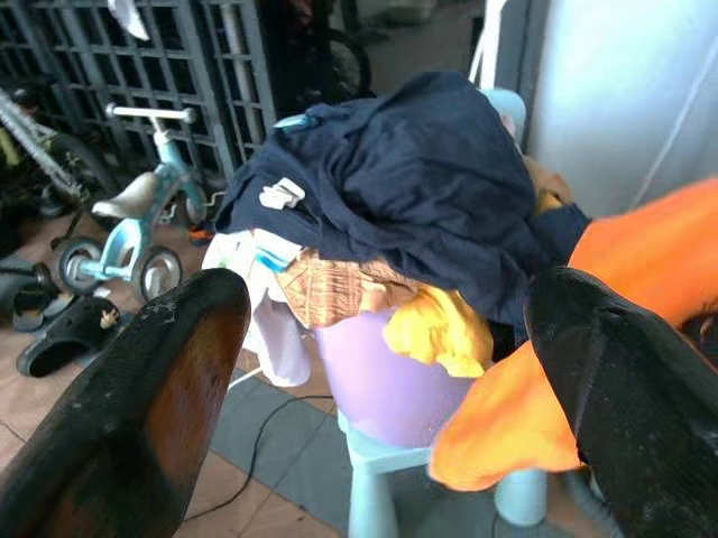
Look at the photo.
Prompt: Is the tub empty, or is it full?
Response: It is full, with clothes piled up over its rim.

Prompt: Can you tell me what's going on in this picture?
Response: A gripper with two dark fingers is in front of a purple tub heaped with clothes, with a child's ride-on, dark shoes and a plastic grate on the tiled floor behind.

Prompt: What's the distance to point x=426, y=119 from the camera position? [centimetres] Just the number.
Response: 44.7

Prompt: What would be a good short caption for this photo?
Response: Gripper facing a heap of laundry

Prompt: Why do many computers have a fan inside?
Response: The fan moves air over hot parts such as the processor to keep them from overheating.

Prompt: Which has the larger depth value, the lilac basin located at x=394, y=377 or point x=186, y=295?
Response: lilac basin located at x=394, y=377

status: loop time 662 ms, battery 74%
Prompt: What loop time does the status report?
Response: 662 ms

